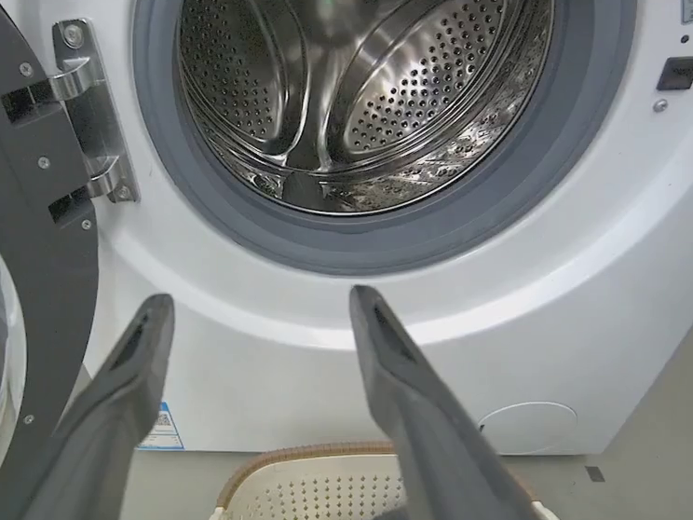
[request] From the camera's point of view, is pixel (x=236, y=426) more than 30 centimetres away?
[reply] yes
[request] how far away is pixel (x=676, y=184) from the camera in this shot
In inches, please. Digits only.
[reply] 15.1
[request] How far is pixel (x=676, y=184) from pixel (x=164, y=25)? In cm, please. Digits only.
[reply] 39.2
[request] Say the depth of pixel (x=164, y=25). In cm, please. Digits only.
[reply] 29.2
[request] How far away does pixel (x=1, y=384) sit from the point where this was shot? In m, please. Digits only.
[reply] 0.229
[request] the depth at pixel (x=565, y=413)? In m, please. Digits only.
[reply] 0.552
